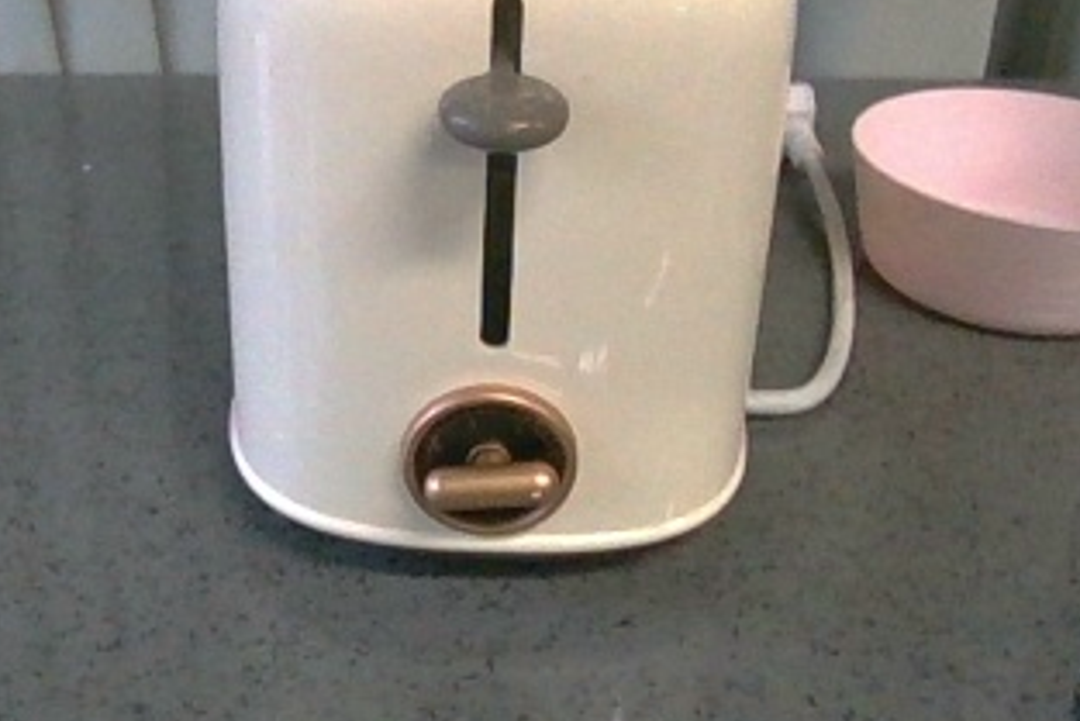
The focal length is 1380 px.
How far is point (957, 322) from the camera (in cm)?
44.7
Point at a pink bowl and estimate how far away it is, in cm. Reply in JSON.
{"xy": [1050, 246], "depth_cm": 41.3}
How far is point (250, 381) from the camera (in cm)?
33.2
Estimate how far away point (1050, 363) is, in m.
0.428
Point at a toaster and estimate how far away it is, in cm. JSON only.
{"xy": [505, 63], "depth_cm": 26.8}
